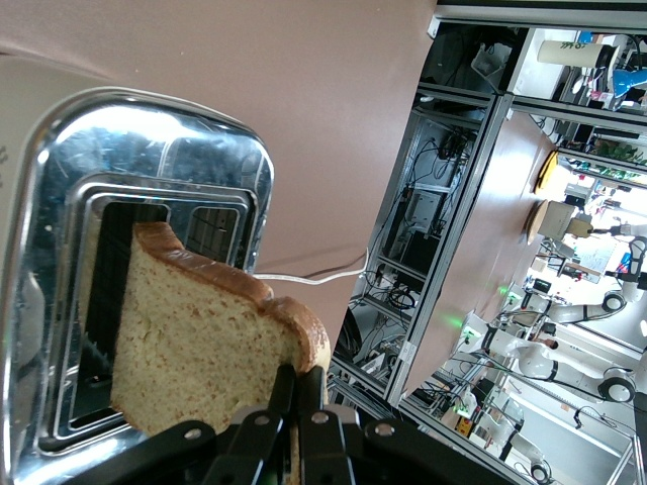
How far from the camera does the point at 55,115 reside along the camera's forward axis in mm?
166

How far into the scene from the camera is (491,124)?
126.5cm

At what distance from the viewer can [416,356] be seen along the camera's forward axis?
1448 mm

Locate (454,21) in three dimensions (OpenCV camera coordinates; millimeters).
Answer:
(228, -395, 688)

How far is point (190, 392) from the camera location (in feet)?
0.551

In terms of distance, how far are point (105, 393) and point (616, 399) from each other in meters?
1.933

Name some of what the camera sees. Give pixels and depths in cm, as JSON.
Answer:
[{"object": "bread", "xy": [202, 344], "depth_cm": 16.0}]

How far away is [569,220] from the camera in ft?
7.458

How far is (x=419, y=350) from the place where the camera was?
1448mm

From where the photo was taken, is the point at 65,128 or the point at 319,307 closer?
the point at 65,128

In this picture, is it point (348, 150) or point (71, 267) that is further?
point (348, 150)

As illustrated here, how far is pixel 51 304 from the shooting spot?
19.0 centimetres

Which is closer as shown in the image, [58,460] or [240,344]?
[240,344]

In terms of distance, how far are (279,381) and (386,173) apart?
655 millimetres

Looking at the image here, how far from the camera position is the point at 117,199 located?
19.3 centimetres

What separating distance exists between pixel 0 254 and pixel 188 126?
105 mm

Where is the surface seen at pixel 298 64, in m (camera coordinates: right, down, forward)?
(-0.034, -0.224, 0.484)

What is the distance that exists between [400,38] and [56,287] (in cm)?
61.9
